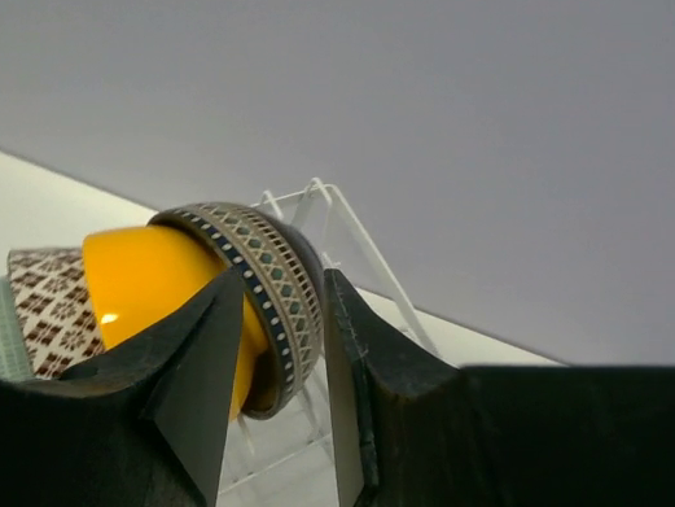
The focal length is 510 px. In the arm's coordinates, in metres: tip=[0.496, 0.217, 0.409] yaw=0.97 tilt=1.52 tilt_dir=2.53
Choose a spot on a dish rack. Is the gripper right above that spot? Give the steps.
Dish rack: pixel (279, 464)
Going straight down, the gripper lands at: (244, 388)
Error right in the image ≈ 0.063 m
Error up in the image ≈ 0.024 m (measured parallel to the ground, though from here the point appears below the landing spot)
Image right, in the arm's axes = (cos(yaw), sin(yaw)) = (cos(0.97), sin(0.97)) = (0.565, 0.825)
Image up, in the arm's axes = (-sin(yaw), cos(yaw)) = (-0.825, 0.565)
Move = error right * image right + error up * image up = 0.063 * (0.565, 0.825) + 0.024 * (-0.825, 0.565) = (0.016, 0.066) m
Target = tip + move = (0.496, 0.217) + (0.016, 0.066) = (0.512, 0.283) m
Distance to move = sqrt(0.016^2 + 0.066^2) = 0.068 m
Lined up (within 0.02 m)? 0.068 >= 0.02, so no
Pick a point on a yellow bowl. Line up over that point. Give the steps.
Yellow bowl: pixel (143, 271)
Going straight down, the gripper lands at: (244, 388)
Error right in the image ≈ -0.047 m
Error up in the image ≈ 0.028 m
Image right, in the arm's axes = (cos(yaw), sin(yaw)) = (cos(0.97), sin(0.97)) = (0.565, 0.825)
Image up, in the arm's axes = (-sin(yaw), cos(yaw)) = (-0.825, 0.565)
Move = error right * image right + error up * image up = -0.047 * (0.565, 0.825) + 0.028 * (-0.825, 0.565) = (-0.050, -0.023) m
Target = tip + move = (0.496, 0.217) + (-0.050, -0.023) = (0.446, 0.194) m
Distance to move = sqrt((-0.050)^2 + (-0.023)^2) = 0.055 m
Already lined up (within 0.02 m)? 0.055 >= 0.02, so no
